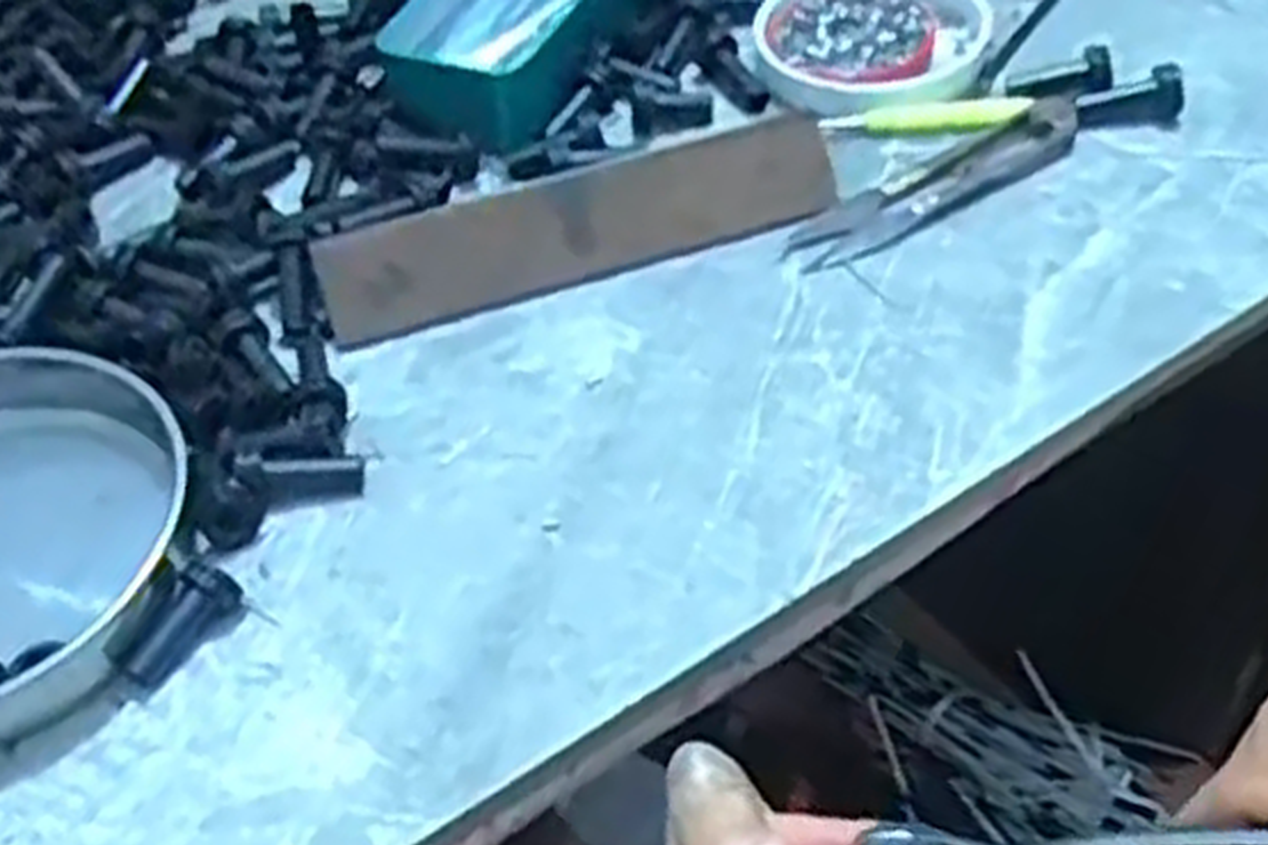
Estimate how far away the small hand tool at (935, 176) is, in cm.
50.2
